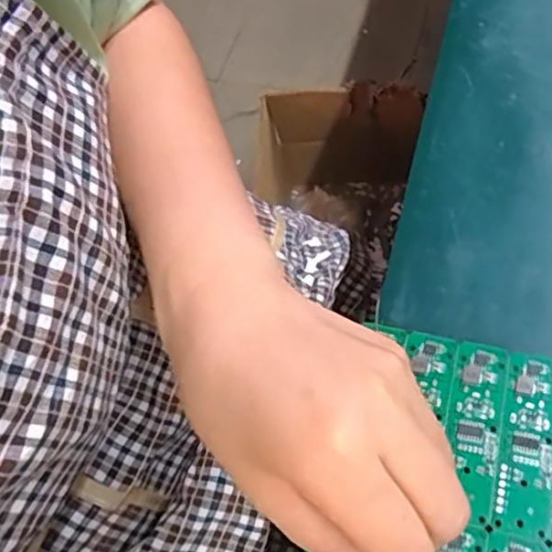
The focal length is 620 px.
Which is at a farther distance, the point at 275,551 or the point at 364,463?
the point at 275,551

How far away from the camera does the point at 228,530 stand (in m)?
0.332

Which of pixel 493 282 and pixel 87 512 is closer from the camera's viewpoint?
pixel 493 282

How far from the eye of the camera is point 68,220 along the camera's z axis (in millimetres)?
210

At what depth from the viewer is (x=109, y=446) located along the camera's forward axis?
1.064 feet

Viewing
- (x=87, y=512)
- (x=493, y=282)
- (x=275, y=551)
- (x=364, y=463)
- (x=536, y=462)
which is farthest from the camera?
(x=275, y=551)

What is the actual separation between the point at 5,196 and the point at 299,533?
139 millimetres

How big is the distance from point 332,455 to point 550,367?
0.118 metres

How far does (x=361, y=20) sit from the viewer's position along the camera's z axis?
1.317 m

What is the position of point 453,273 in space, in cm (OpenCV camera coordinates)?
(8.5, -0.1, 28.7)

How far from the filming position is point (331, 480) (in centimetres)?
18.2

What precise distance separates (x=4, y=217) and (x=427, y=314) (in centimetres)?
17.6

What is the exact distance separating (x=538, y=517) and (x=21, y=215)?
0.204 meters

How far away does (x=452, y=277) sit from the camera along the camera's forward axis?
28.7cm

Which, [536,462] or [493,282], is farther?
[493,282]

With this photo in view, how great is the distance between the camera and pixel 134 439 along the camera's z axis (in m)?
0.328

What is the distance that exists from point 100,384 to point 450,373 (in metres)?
0.134

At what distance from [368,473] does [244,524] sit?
0.561 feet

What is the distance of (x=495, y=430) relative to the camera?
24.3cm

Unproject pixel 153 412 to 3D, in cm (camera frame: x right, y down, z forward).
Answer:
(-5.8, 6.6, 33.2)

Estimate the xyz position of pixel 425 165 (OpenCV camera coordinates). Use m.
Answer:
(0.079, -0.058, 0.314)

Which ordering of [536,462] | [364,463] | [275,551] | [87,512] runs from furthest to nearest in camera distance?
[275,551] > [87,512] > [536,462] > [364,463]

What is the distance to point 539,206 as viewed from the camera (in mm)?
292
